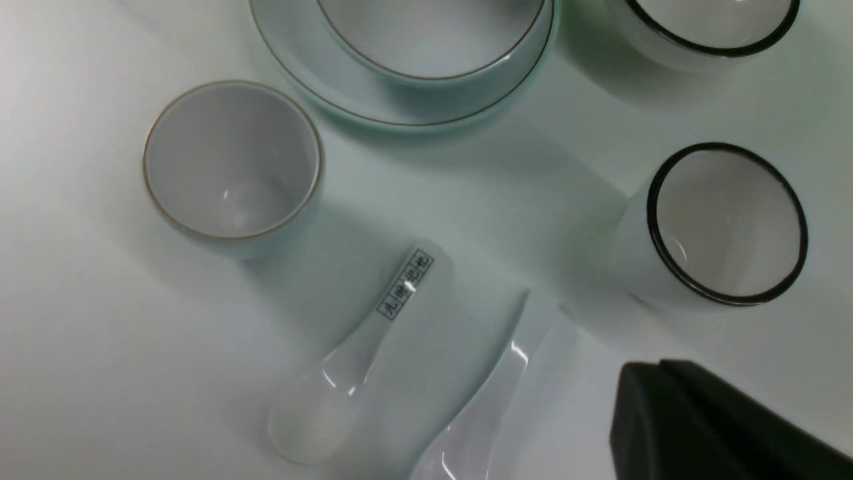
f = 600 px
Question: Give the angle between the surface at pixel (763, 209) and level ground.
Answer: about 58°

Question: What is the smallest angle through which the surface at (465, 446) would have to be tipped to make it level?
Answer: about 9°

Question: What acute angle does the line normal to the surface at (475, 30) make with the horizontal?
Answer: about 79°

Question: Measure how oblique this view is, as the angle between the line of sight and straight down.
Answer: about 18°

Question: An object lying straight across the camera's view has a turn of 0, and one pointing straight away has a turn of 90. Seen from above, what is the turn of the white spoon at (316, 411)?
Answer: about 55°

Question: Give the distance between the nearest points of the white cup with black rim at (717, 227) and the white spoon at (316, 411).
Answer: about 84mm

